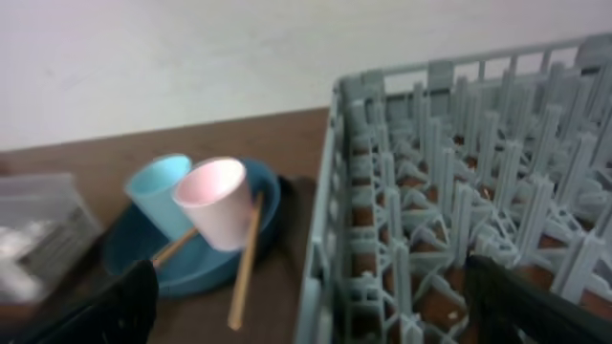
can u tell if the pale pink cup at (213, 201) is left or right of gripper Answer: Left.
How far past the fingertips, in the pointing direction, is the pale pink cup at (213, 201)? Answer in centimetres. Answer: 18.4 centimetres.
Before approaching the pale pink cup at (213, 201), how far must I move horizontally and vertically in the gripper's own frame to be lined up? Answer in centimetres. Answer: 8.6 centimetres left, 7.8 centimetres down.
